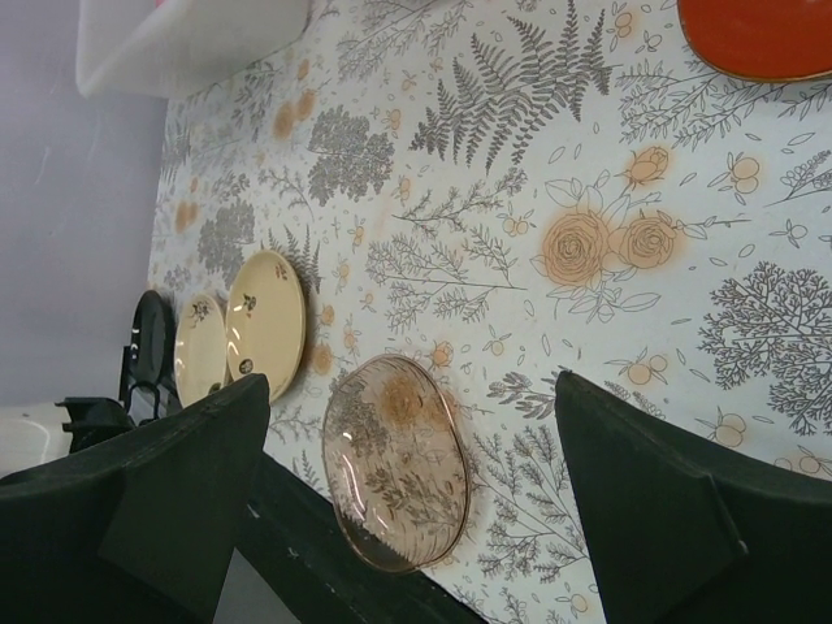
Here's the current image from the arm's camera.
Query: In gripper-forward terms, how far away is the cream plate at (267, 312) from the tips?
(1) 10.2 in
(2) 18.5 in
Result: 1
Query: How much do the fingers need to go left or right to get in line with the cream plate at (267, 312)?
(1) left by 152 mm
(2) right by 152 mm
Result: 1
